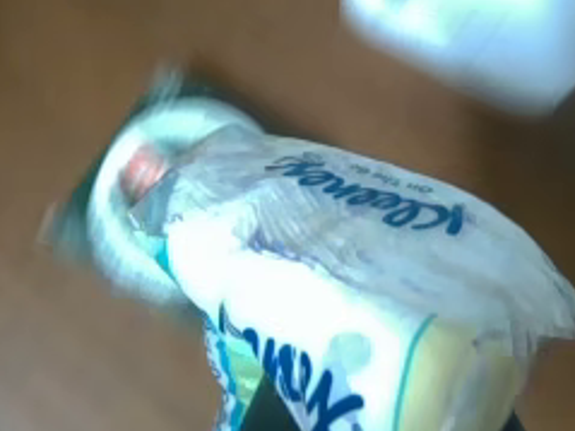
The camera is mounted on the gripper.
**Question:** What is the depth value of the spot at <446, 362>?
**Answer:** 7.1 cm

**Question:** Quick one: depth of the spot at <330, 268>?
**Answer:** 8.4 cm

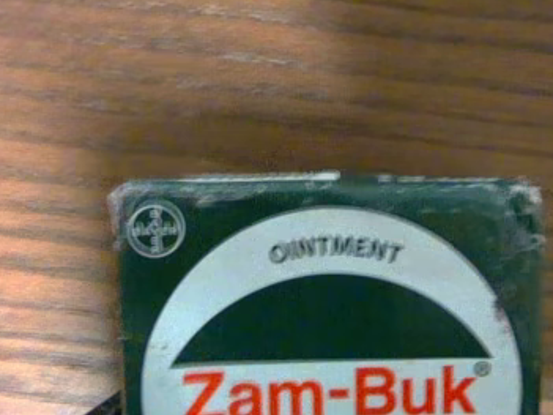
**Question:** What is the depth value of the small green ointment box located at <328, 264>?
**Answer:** 7.3 cm

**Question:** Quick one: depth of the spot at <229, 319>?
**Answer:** 7.5 cm

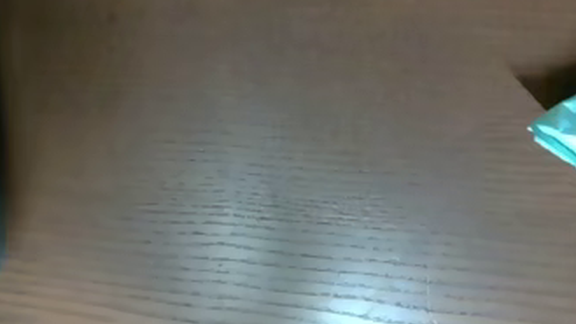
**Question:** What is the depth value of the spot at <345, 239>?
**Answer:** 28.5 cm

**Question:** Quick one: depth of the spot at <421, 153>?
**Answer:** 27.2 cm

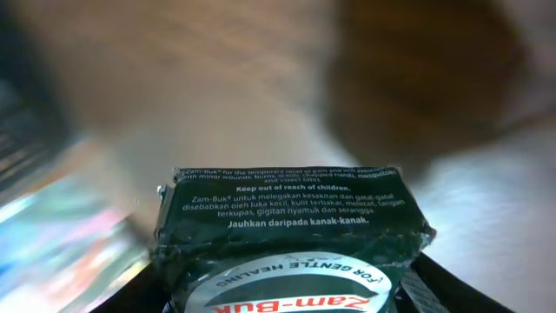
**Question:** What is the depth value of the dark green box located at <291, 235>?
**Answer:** 5.9 cm

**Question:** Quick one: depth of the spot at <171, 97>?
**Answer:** 17.7 cm

